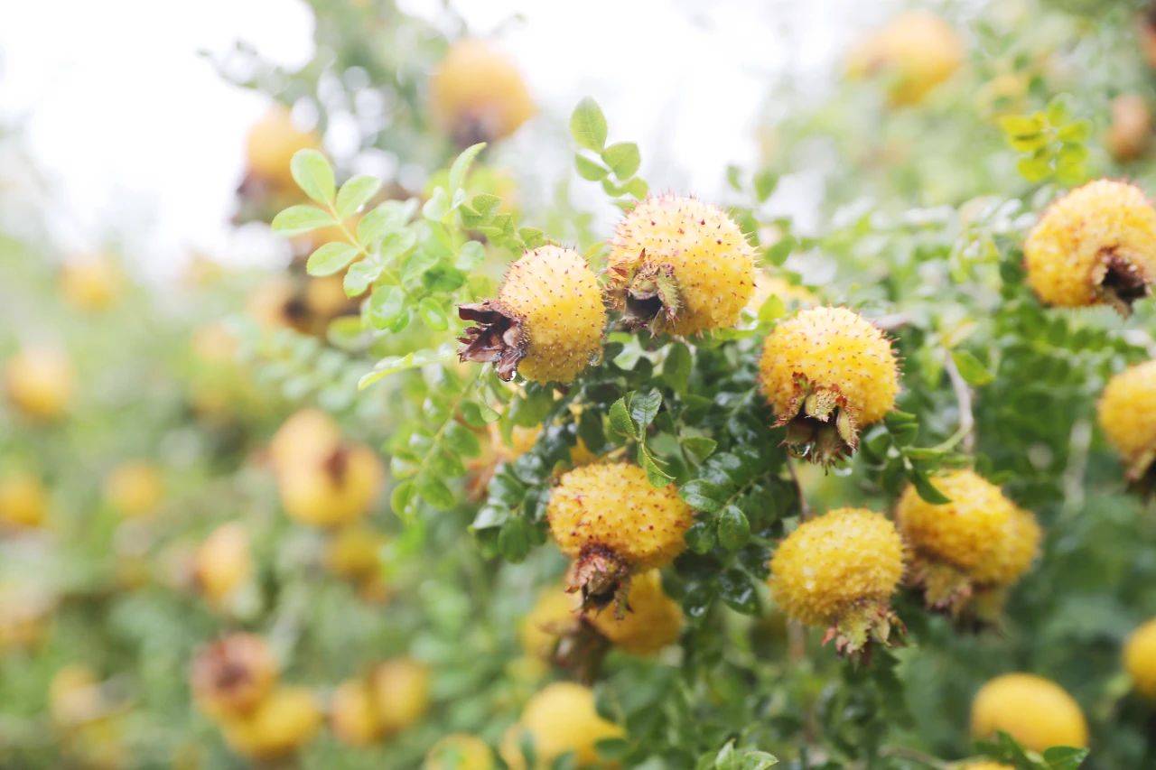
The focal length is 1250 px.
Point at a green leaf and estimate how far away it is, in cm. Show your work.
Location: (407, 363)
Opposite edges: (358, 382), (455, 350)
Span in the image = √((455 − 358)² + (382 − 350)²) = 102 px
Physical span ≈ 2.6 cm
Depth = focal length × physical span / span in the image = 1250 × 2.6 / 102 = 31.9 cm
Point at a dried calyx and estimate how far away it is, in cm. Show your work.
Location: (820, 424)
Opposite edges: (796, 377), (842, 459)
Span in the image = √((842 − 796)² + (459 − 377)²) = 94 px
Physical span ≈ 2.3 cm
Depth = focal length × physical span / span in the image = 1250 × 2.3 / 94 = 30.6 cm
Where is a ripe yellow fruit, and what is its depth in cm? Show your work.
Location: (828, 381)
Opposite edges: (825, 464), (830, 308)
Span in the image = √((830 − 825)² + (464 − 308)²) = 156 px
Physical span ≈ 3.9 cm
Depth = focal length × physical span / span in the image = 1250 × 3.9 / 156 = 31.2 cm
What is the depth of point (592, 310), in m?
0.302
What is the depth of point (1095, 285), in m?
0.330
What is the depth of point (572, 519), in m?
0.311
